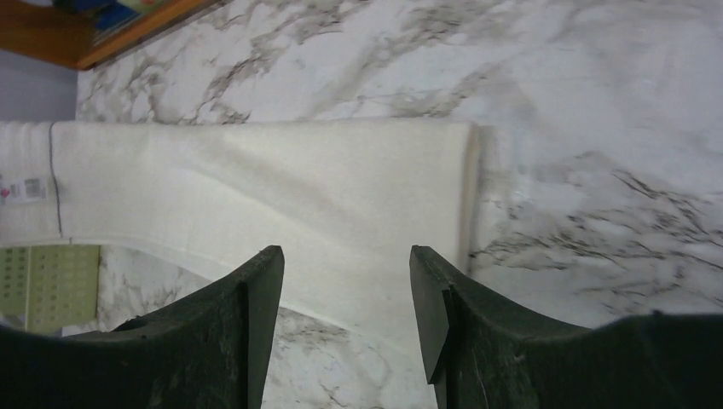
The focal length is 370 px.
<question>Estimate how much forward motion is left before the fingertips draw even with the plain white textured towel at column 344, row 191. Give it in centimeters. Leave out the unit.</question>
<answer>10.6</answer>
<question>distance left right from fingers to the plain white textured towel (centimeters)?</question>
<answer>left 0.7</answer>
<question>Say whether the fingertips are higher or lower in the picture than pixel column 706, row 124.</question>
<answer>lower</answer>
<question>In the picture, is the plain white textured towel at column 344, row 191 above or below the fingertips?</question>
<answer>above</answer>
